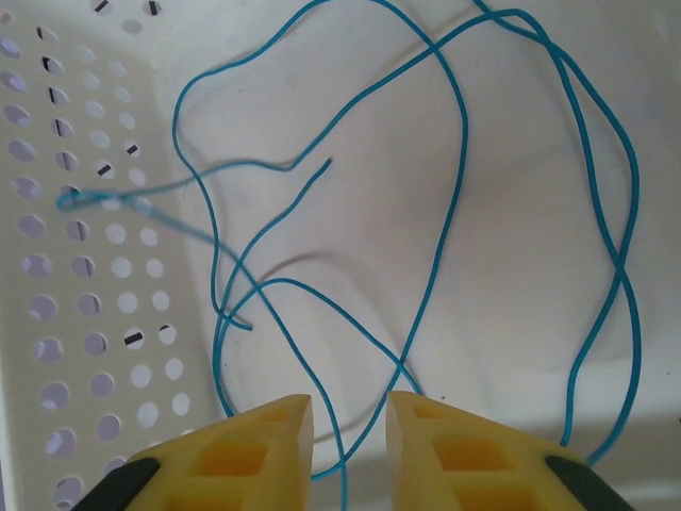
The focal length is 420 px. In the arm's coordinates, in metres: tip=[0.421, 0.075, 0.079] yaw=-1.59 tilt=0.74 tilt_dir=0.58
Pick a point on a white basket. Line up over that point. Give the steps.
White basket: at (96, 71)
Going straight down, the gripper lands at: (429, 376)
Gap right in the image ~ -0.138 m
Gap up in the image ~ 0.134 m
Image right, in the arm's axes = (cos(yaw), sin(yaw)) = (cos(-1.59), sin(-1.59)) = (-0.019, -1.000)
Image up, in the arm's axes = (-sin(yaw), cos(yaw)) = (1.000, -0.019)
Move = gap right * image right + gap up * image up = -0.138 * (-0.019, -1.000) + 0.134 * (1.000, -0.019) = (0.137, 0.135) m
Target = tip + move = (0.421, 0.075) + (0.137, 0.135) = (0.558, 0.210) m
Length of the move = sqrt(0.137**2 + 0.135**2) = 0.192 m
Lined up to begin with (within 0.02 m)? 0.192 >= 0.02, so no
